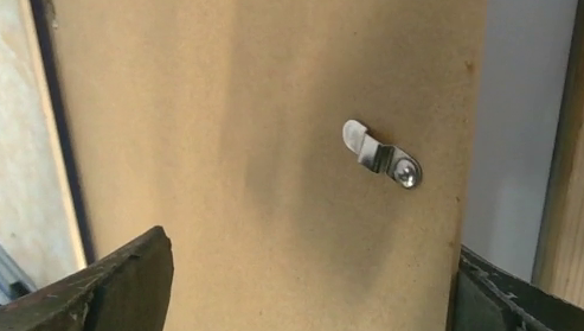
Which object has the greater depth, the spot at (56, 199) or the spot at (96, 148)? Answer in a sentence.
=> Of the two, the spot at (56, 199) and the spot at (96, 148), the farther is the spot at (56, 199).
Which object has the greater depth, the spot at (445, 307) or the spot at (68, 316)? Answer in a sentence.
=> Of the two, the spot at (445, 307) and the spot at (68, 316), the farther is the spot at (445, 307).
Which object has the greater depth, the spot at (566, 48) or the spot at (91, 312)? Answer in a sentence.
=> Of the two, the spot at (566, 48) and the spot at (91, 312), the farther is the spot at (566, 48).
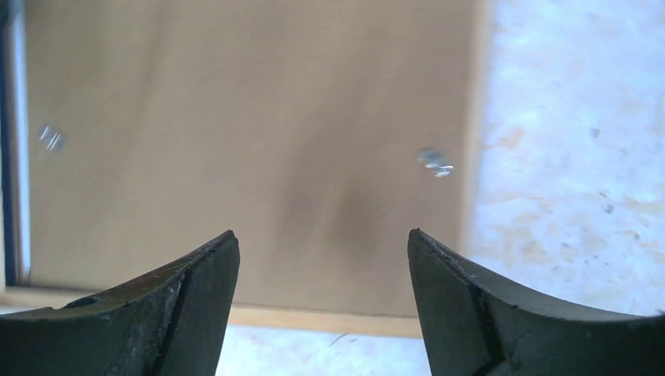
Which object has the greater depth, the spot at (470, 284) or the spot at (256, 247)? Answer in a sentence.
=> Of the two, the spot at (470, 284) and the spot at (256, 247), the farther is the spot at (256, 247).
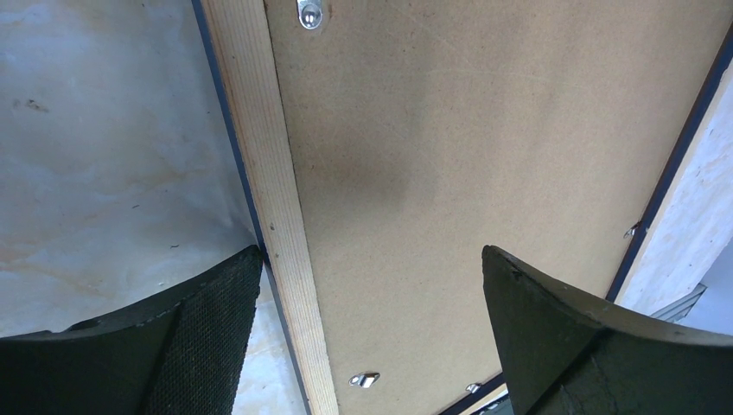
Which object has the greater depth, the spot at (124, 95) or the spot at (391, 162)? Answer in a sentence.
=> Of the two, the spot at (124, 95) and the spot at (391, 162), the farther is the spot at (391, 162).
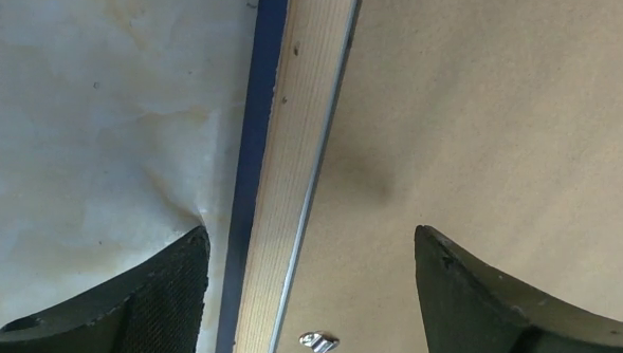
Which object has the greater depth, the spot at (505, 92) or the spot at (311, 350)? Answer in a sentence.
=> Of the two, the spot at (505, 92) and the spot at (311, 350), the farther is the spot at (311, 350).
